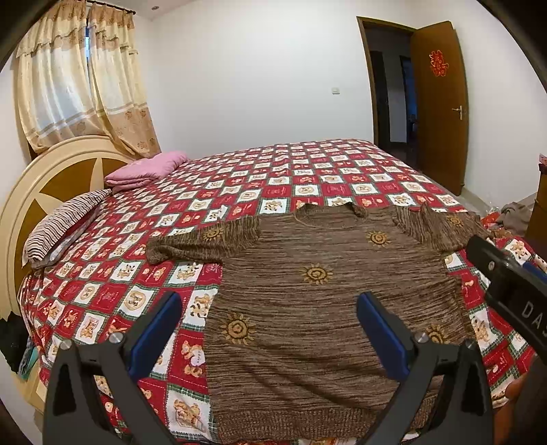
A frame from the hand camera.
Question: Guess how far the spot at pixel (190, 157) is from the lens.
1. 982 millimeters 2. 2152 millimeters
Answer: 2.

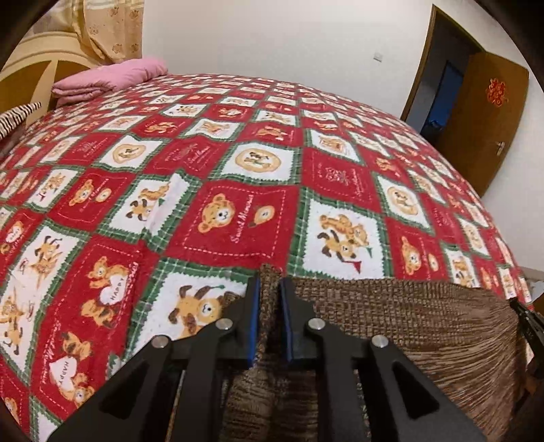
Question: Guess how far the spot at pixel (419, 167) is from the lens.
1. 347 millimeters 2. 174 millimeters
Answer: 1.

